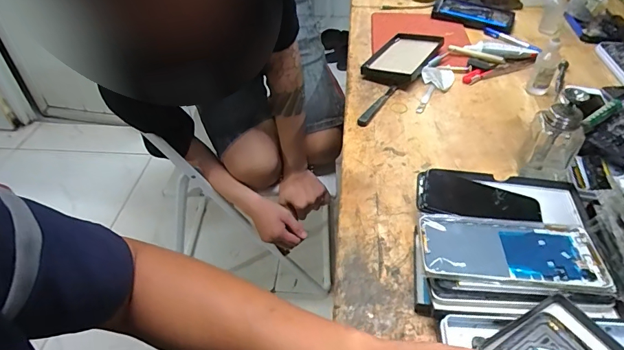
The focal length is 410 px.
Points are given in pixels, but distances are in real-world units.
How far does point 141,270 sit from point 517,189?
0.43 metres

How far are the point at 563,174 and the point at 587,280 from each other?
18.2 cm

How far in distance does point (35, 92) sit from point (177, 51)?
0.77 metres

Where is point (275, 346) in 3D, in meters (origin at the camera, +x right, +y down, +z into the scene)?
(-0.028, 0.132, 0.316)

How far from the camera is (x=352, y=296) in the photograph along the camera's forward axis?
16.53 inches

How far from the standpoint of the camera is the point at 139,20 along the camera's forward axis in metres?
1.09

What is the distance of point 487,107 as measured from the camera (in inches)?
26.18

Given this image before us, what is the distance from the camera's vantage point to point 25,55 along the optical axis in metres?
1.53

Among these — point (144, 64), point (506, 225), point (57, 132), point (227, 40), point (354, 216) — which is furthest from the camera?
point (57, 132)

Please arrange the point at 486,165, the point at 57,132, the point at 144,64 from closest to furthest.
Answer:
the point at 486,165 → the point at 144,64 → the point at 57,132

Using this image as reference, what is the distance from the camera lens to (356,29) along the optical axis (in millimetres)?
875

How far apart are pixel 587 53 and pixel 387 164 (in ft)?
1.70

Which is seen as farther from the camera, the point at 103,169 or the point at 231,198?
the point at 103,169

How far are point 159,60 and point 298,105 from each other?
26.83 inches

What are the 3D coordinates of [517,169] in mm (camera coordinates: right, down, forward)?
(275, -7, 553)

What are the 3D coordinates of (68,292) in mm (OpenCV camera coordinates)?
(-194, 93, 328)

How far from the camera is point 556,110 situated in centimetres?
49.2

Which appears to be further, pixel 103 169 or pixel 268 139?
pixel 103 169

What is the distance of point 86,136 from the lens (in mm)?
1572

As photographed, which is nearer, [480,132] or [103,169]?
[480,132]

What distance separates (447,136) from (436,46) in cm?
22.6

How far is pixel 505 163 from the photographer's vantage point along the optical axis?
22.11 inches

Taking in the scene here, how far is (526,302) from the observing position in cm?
38.2
